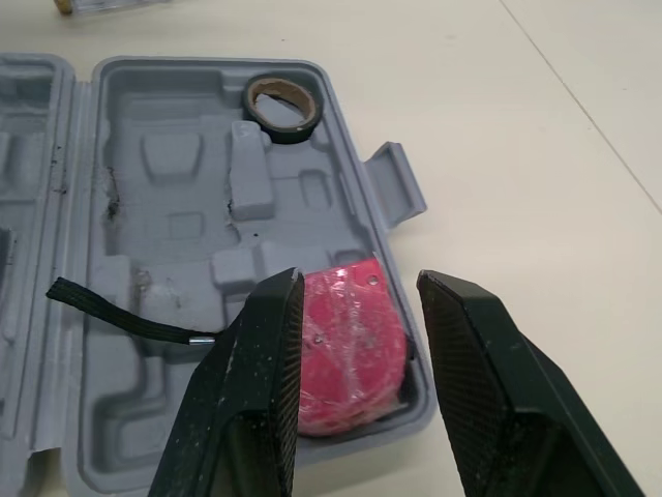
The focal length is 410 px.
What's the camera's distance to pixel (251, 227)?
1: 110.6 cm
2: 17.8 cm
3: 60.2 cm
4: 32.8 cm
2

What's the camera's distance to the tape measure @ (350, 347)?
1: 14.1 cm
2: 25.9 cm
1

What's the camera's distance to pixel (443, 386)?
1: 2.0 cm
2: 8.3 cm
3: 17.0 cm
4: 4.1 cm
2

